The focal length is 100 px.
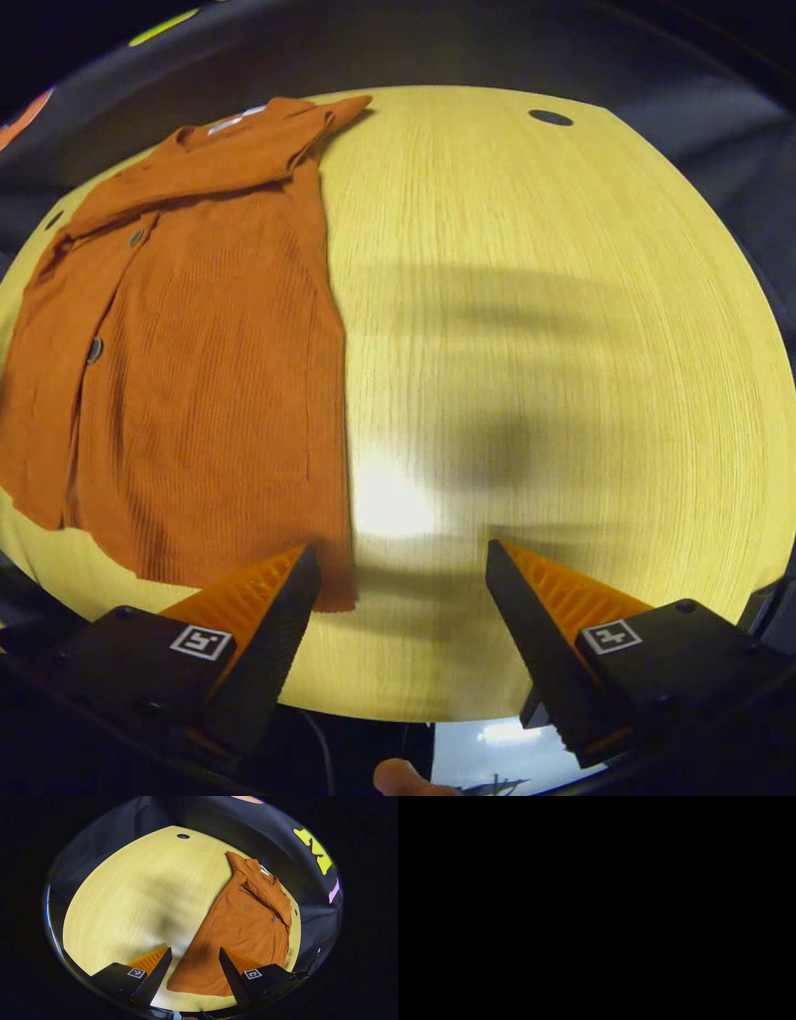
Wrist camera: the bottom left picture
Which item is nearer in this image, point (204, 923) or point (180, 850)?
point (204, 923)

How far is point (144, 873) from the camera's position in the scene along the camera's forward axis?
19.8 cm

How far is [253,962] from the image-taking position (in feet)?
0.29

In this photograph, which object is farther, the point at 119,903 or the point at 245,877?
the point at 245,877

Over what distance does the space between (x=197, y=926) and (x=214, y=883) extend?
5.25 inches

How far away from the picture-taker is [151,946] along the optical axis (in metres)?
0.15

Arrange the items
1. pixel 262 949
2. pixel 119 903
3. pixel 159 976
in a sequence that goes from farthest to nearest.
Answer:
pixel 262 949 → pixel 119 903 → pixel 159 976

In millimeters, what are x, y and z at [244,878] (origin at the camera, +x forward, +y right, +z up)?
(261, 140, 108)

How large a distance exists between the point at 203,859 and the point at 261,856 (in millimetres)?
340

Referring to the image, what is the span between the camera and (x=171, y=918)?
185mm

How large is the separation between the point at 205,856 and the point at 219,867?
0.213 feet

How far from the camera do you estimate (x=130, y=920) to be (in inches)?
6.22

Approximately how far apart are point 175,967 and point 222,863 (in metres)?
0.35

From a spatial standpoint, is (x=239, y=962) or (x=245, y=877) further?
(x=245, y=877)

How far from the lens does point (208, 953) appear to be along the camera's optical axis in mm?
177

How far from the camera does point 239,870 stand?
0.886 ft

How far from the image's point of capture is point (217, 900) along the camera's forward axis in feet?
0.73

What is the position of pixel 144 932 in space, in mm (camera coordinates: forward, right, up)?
(160, -97, -46)

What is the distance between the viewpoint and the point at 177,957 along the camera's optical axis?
0.530 ft

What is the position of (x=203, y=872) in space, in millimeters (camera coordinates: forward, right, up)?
(250, 16, 118)

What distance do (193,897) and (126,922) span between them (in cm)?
15.3

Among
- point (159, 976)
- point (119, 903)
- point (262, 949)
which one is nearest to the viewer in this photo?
point (159, 976)

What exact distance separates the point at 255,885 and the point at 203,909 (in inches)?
7.53
